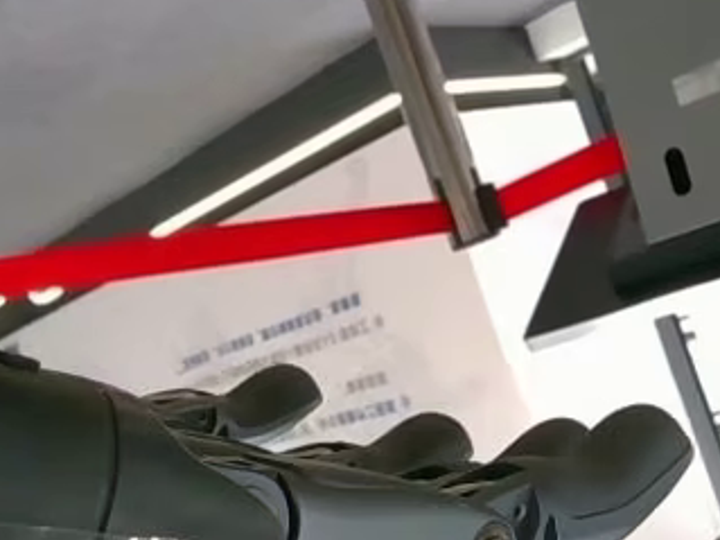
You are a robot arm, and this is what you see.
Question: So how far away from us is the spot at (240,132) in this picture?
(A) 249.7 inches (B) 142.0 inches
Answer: (B) 142.0 inches

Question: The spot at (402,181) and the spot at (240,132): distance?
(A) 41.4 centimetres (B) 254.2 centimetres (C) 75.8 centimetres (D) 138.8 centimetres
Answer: (C) 75.8 centimetres

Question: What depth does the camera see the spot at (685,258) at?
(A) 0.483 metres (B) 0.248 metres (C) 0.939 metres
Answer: (C) 0.939 metres

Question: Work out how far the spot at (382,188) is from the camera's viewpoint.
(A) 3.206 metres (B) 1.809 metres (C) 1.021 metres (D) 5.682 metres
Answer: (A) 3.206 metres

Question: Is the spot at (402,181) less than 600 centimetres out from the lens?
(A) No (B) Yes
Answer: (B) Yes

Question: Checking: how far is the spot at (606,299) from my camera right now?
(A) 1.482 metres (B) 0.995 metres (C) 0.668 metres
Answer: (B) 0.995 metres

